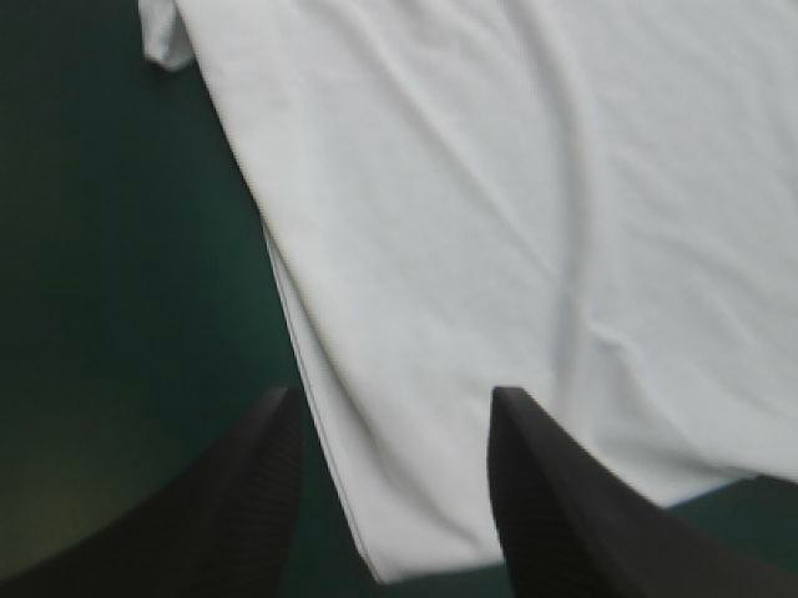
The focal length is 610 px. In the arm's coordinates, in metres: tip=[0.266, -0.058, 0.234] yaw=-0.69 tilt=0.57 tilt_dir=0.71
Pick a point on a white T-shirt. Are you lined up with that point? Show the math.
White T-shirt: at (536, 196)
Going straight down, the gripper lands at: (361, 407)
Offset right in the image ≈ 0.087 m
Offset up in the image ≈ 0.100 m
Image right, in the arm's axes = (cos(yaw), sin(yaw)) = (cos(-0.69), sin(-0.69)) = (0.771, -0.637)
Image up, in the arm's axes = (-sin(yaw), cos(yaw)) = (0.637, 0.771)
Move = offset right · image right + offset up · image up = 0.087 · (0.771, -0.637) + 0.100 · (0.637, 0.771) = (0.131, 0.022) m
Target = tip + move = (0.266, -0.058) + (0.131, 0.022) = (0.397, -0.036) m
Distance to move = √(0.131² + 0.022²) = 0.133 m
Lined up (within 0.02 m)? 0.133 ≥ 0.02, so no
